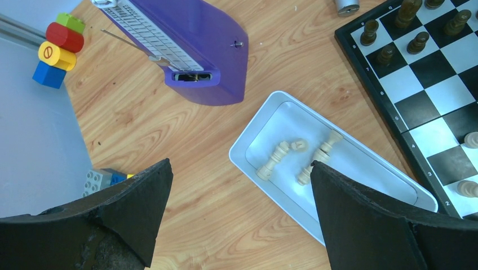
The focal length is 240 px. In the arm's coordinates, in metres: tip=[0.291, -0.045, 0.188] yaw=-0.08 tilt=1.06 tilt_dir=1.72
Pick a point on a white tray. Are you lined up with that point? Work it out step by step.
White tray: at (284, 121)
Spot straight below the gripper: (292, 167)
Gap right in the image ≈ -0.009 m
Gap up in the image ≈ 0.059 m
Image right, in the arm's axes = (cos(yaw), sin(yaw)) = (cos(-0.08), sin(-0.08)) = (0.997, -0.080)
Image up, in the arm's axes = (-sin(yaw), cos(yaw)) = (0.080, 0.997)
Move = gap right × image right + gap up × image up = -0.009 × (0.997, -0.080) + 0.059 × (0.080, 0.997) = (-0.004, 0.060) m
Goal = tip + move = (0.291, -0.045) + (-0.004, 0.060) = (0.287, 0.015) m
Length of the move = √((-0.004)² + 0.060²) = 0.060 m
Lined up (within 0.02 m)? 0.060 ≥ 0.02, so no
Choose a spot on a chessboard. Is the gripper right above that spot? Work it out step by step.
Chessboard: at (422, 87)
Spot straight below the gripper: (292, 167)
Gap right in the image ≈ 0.142 m
Gap up in the image ≈ 0.085 m
Image right, in the arm's axes = (cos(yaw), sin(yaw)) = (cos(-0.08), sin(-0.08)) = (0.997, -0.080)
Image up, in the arm's axes = (-sin(yaw), cos(yaw)) = (0.080, 0.997)
Move = gap right × image right + gap up × image up = 0.142 × (0.997, -0.080) + 0.085 × (0.080, 0.997) = (0.148, 0.073) m
Goal = tip + move = (0.291, -0.045) + (0.148, 0.073) = (0.439, 0.028) m
Length of the move = √(0.148² + 0.073²) = 0.165 m
Lined up (within 0.02 m)? 0.165 ≥ 0.02, so no
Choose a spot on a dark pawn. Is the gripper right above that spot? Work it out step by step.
Dark pawn: at (415, 47)
Spot straight below the gripper: (292, 167)
Gap right in the image ≈ 0.135 m
Gap up in the image ≈ 0.125 m
Image right, in the arm's axes = (cos(yaw), sin(yaw)) = (cos(-0.08), sin(-0.08)) = (0.997, -0.080)
Image up, in the arm's axes = (-sin(yaw), cos(yaw)) = (0.080, 0.997)
Move = gap right × image right + gap up × image up = 0.135 × (0.997, -0.080) + 0.125 × (0.080, 0.997) = (0.145, 0.114) m
Goal = tip + move = (0.291, -0.045) + (0.145, 0.114) = (0.436, 0.069) m
Length of the move = √(0.145² + 0.114²) = 0.184 m
Lined up (within 0.02 m)? 0.184 ≥ 0.02, so no
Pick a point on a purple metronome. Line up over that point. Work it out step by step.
Purple metronome: at (191, 39)
Spot straight below the gripper: (292, 167)
Gap right in the image ≈ -0.073 m
Gap up in the image ≈ 0.125 m
Image right, in the arm's axes = (cos(yaw), sin(yaw)) = (cos(-0.08), sin(-0.08)) = (0.997, -0.080)
Image up, in the arm's axes = (-sin(yaw), cos(yaw)) = (0.080, 0.997)
Move = gap right × image right + gap up × image up = -0.073 × (0.997, -0.080) + 0.125 × (0.080, 0.997) = (-0.063, 0.130) m
Goal = tip + move = (0.291, -0.045) + (-0.063, 0.130) = (0.228, 0.085) m
Length of the move = √((-0.063)² + 0.130²) = 0.144 m
Already lined up (within 0.02 m)? 0.144 ≥ 0.02, so no
